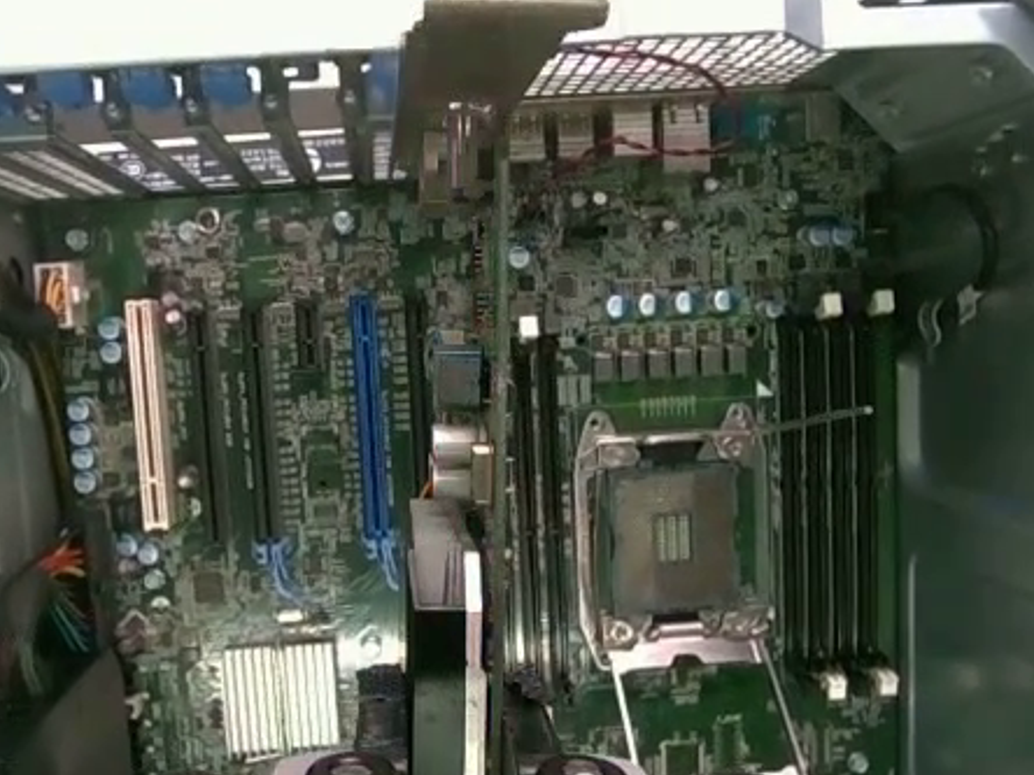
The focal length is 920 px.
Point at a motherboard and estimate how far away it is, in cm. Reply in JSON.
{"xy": [625, 354], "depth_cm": 34.8}
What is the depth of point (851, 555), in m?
0.361
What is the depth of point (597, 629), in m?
0.359
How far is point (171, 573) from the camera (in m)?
0.354
